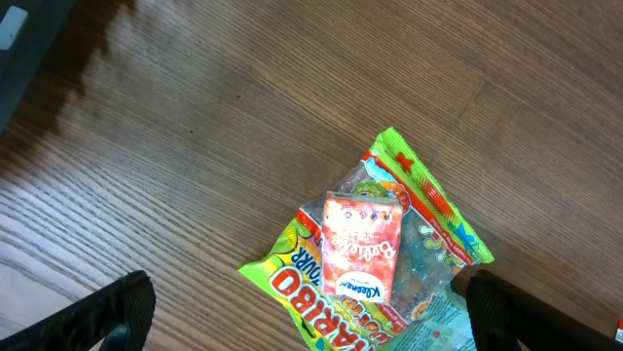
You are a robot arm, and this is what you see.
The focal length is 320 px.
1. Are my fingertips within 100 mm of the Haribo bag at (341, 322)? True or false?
False
